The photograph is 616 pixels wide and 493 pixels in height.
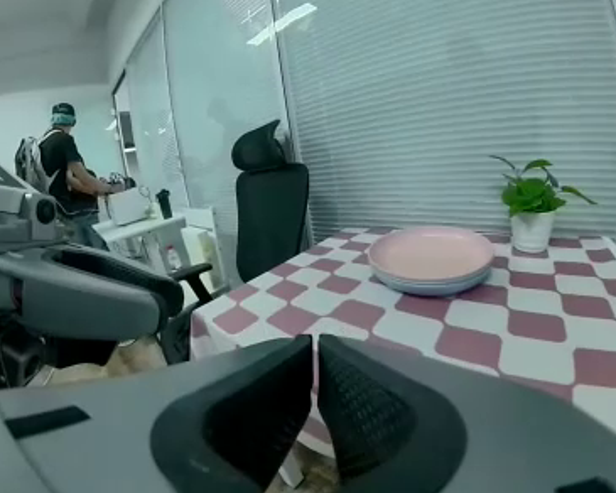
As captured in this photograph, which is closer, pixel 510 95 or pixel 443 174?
pixel 510 95

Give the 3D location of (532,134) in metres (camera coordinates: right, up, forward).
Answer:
(0.584, 0.271, 0.485)

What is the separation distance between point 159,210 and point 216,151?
77.1 centimetres

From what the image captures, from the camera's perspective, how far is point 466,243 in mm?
501

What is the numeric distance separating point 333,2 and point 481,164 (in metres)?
0.739

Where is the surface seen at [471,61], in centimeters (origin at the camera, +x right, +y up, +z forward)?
(44.6, 48.5, 50.3)

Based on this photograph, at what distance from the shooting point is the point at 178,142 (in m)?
1.555

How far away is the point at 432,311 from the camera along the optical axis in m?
0.387

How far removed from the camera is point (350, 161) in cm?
85.7

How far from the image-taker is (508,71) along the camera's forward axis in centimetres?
45.7

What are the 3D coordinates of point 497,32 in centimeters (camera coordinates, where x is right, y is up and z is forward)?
(49.9, 54.0, 42.7)

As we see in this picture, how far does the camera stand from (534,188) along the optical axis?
43.7 centimetres

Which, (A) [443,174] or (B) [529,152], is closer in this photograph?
(B) [529,152]

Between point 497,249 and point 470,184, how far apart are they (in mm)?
213

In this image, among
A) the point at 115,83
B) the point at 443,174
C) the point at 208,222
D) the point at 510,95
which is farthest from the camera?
the point at 115,83

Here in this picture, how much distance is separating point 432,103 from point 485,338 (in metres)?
0.633

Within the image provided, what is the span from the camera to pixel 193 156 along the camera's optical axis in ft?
4.843

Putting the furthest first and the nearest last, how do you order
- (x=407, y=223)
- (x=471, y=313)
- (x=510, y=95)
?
(x=407, y=223), (x=510, y=95), (x=471, y=313)

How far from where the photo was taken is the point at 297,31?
766 mm

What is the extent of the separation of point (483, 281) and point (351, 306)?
0.256 meters

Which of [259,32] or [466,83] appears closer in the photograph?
[466,83]

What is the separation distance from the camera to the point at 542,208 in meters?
0.423

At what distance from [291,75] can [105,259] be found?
976 mm
